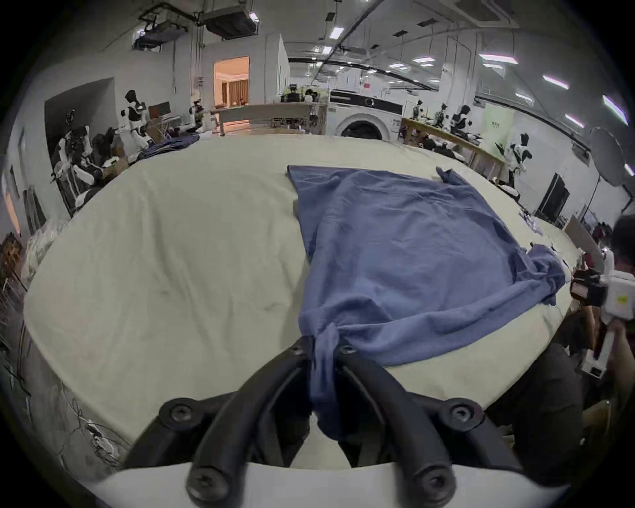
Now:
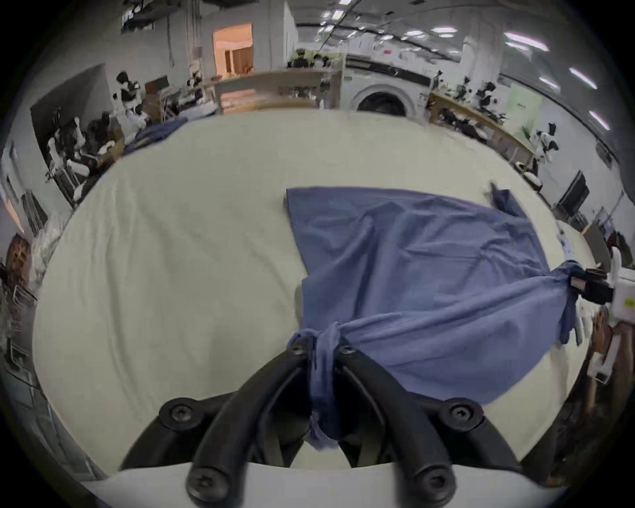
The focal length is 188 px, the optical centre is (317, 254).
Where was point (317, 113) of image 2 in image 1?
[306, 135]
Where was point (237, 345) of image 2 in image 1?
[258, 220]
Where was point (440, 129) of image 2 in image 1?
[408, 146]
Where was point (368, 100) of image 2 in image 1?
[349, 129]
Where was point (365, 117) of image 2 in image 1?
[345, 139]
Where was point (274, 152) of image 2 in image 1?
[277, 154]
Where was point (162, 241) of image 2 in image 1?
[202, 188]
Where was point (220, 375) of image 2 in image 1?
[243, 234]
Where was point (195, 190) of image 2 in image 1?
[224, 168]
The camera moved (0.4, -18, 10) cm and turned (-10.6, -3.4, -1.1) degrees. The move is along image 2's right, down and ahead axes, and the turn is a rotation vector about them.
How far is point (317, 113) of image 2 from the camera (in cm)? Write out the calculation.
Match in image 1: (306, 135)
Lens distortion: too large to triangulate
Estimated depth ≈ 57.1 cm
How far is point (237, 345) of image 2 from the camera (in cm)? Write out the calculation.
Match in image 1: (258, 220)
Lens distortion: too large to triangulate
Estimated depth ≈ 14.9 cm
